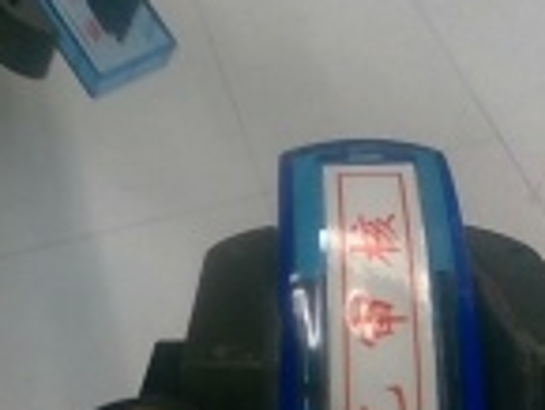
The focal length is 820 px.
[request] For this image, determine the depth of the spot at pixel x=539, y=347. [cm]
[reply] 7.2 centimetres.
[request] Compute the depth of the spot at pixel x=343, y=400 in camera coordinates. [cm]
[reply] 7.7 centimetres.
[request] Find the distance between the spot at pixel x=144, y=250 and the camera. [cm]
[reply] 28.8 centimetres.
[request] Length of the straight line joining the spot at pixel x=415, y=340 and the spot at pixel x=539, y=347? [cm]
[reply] 1.2 centimetres.
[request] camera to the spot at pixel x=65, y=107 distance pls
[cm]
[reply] 34.0 centimetres.
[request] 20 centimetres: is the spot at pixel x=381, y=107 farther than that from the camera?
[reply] Yes.
